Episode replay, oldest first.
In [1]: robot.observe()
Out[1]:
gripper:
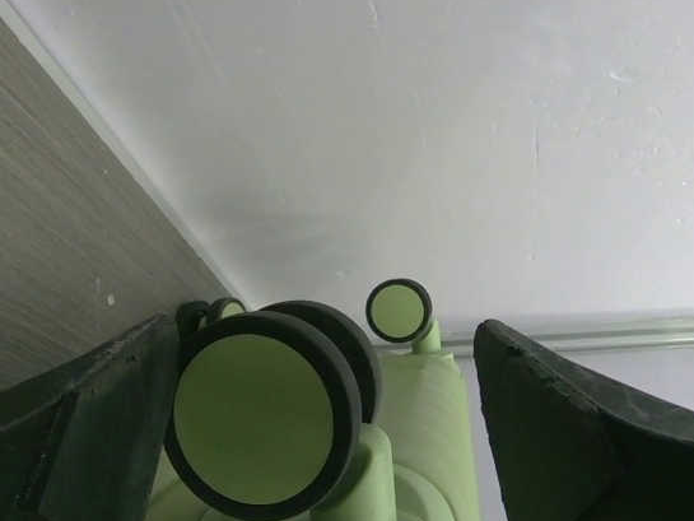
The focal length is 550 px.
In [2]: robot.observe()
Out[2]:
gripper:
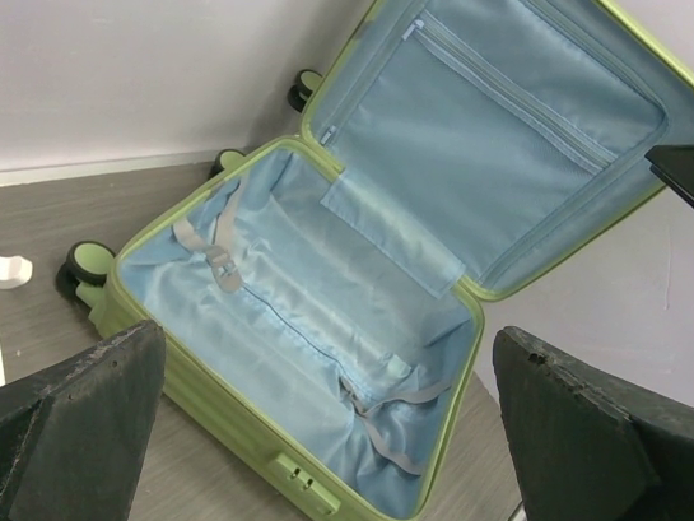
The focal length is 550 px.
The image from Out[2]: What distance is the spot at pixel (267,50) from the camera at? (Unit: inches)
31.0 inches or so.
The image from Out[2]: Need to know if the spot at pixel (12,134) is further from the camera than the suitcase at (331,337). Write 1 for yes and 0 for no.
0
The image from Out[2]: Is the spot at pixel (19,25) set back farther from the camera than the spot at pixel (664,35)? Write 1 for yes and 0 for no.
0
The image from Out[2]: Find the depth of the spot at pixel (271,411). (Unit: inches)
26.2 inches, roughly.
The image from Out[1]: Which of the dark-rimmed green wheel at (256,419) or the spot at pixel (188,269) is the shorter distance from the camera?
The dark-rimmed green wheel at (256,419) is nearer.
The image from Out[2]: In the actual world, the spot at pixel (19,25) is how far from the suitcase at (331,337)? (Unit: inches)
I'd say 20.6 inches.
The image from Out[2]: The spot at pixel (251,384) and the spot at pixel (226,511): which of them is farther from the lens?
The more distant is the spot at pixel (251,384).
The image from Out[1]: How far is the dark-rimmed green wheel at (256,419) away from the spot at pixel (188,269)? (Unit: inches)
About 16.0 inches, straight-line.
